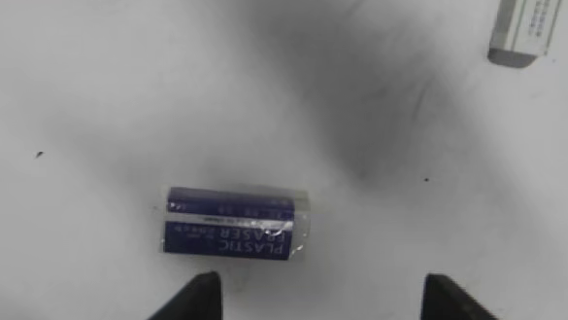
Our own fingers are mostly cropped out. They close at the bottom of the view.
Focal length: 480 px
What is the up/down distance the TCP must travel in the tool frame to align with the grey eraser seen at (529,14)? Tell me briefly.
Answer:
Nudge it 67 mm up.
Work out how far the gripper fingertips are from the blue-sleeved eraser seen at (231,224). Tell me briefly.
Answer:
54 mm from the fingertips.
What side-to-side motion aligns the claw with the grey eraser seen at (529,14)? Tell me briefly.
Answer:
Maybe 68 mm to the right.
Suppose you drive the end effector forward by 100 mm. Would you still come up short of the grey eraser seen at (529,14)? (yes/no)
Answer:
No.
